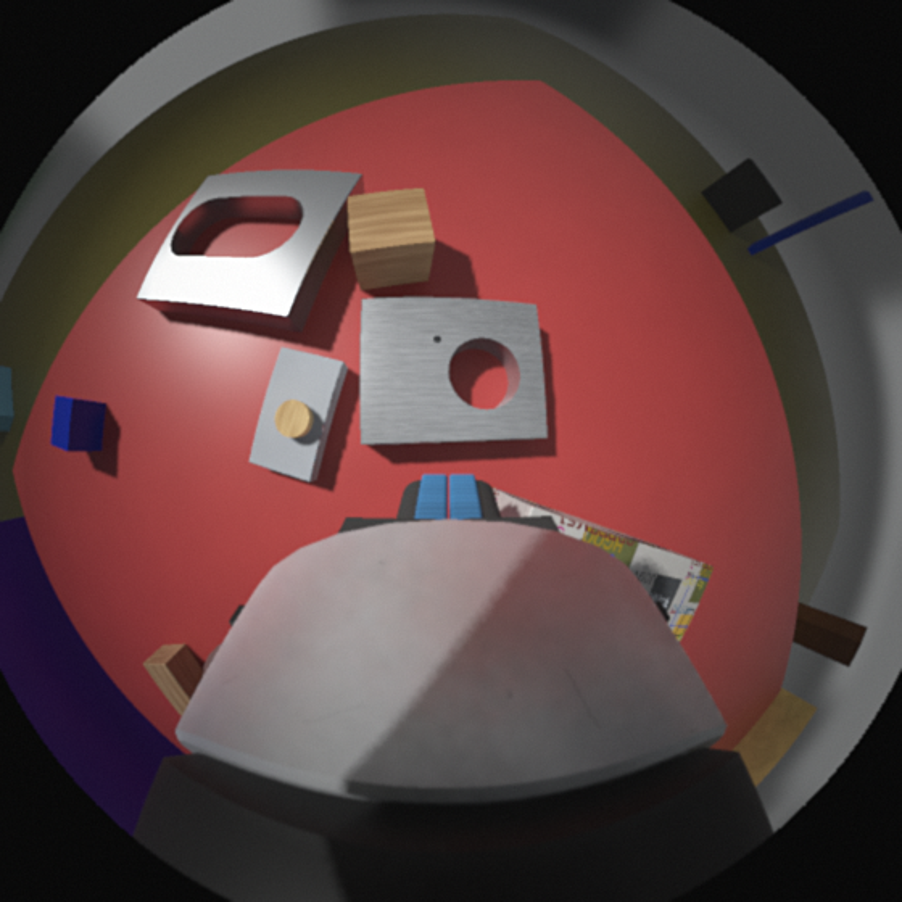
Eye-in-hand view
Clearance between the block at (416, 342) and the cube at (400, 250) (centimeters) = 1.7
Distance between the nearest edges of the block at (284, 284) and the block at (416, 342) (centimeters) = 3.4
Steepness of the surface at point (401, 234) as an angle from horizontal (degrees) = 0
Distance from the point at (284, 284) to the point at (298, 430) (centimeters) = 8.1
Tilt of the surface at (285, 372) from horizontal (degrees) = 0
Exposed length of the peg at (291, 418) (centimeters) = 0.8
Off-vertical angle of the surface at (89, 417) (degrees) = 0
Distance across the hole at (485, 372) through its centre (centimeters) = 3.9
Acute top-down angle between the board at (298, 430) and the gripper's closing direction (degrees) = 74
